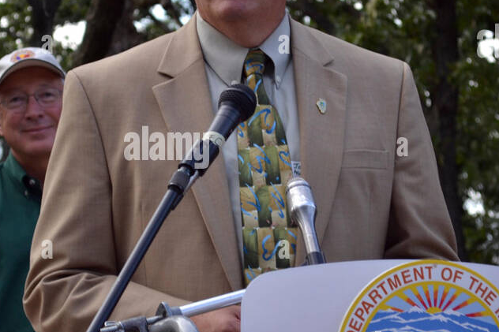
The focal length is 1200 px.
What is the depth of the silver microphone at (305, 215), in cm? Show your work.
Edge pixels: (295, 177), (317, 264)
True size parallel to the image plane ≈ 13.9 cm
Apparent size = sqrt((317 - 295)^2 + (264 - 177)^2) = 90 px
Depth = focal length * true size / apparent size = 1200 * 13.9 / 90 = 185.3 cm
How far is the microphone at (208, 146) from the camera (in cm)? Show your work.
Edge pixels: (247, 85), (182, 193)
True size parallel to the image plane ≈ 20.3 cm
Apparent size = sqrt((247 - 182)^2 + (193 - 85)^2) = 126 px
Depth = focal length * true size / apparent size = 1200 * 20.3 / 126 = 193.3 cm
